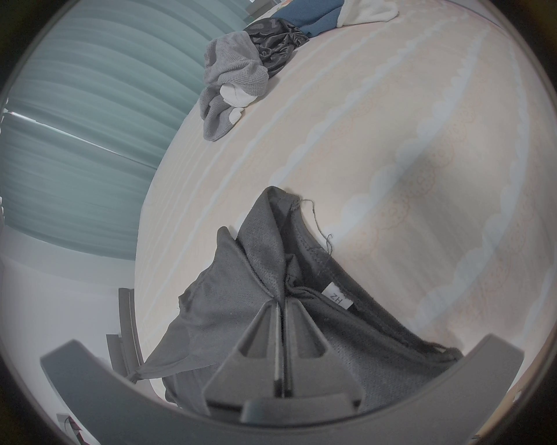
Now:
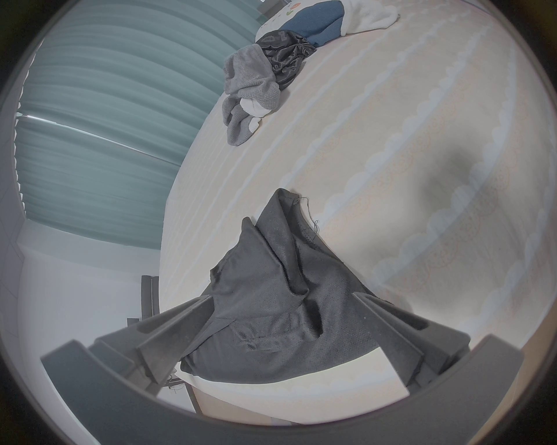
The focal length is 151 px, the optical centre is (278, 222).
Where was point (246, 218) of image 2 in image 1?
[223, 228]
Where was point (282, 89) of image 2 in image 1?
[270, 76]
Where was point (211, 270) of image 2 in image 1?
[180, 297]
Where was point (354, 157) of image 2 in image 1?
[377, 144]
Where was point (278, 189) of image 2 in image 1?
[269, 188]
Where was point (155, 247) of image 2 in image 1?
[132, 258]
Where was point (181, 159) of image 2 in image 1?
[158, 161]
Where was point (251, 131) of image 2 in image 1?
[232, 123]
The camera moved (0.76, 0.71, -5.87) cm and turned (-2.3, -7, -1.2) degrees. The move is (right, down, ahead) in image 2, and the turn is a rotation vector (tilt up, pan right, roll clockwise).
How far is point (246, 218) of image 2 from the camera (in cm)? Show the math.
Match in image 1: (223, 228)
Lens distortion: small
With the camera's turn undone = (223, 228) rotated by (2.3, 7, 1.2) degrees = (243, 221)
Shift in x = 243 - 246 = -3 px, too small to triangulate
Estimated depth ≈ 22.4 cm
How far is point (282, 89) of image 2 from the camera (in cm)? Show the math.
Match in image 1: (270, 76)
Lens distortion: too large to triangulate
Estimated depth ≈ 26.4 cm
